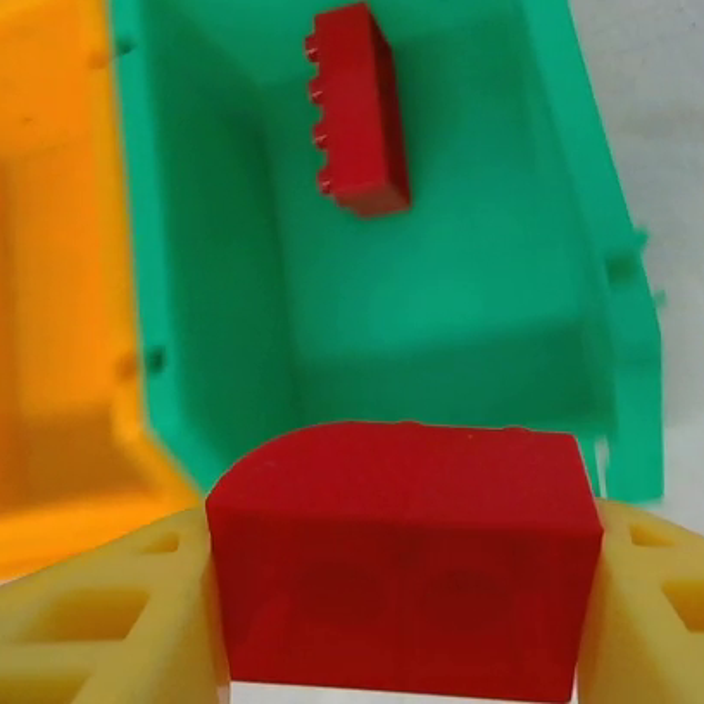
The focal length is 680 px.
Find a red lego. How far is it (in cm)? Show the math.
Pixel: (404, 556)
Endpoints: (213, 546), (594, 568)
Apparent size = √((594 − 213)² + (568 − 546)²) = 382 px
Actual size ≈ 4.3 cm
Depth = focal length × actual size / apparent size = 680 × 4.3 / 382 = 7.7 cm
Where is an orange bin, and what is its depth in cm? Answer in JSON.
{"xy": [2, 452], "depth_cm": 25.9}
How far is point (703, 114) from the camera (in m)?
0.22
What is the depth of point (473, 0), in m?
0.22
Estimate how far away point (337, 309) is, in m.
0.24
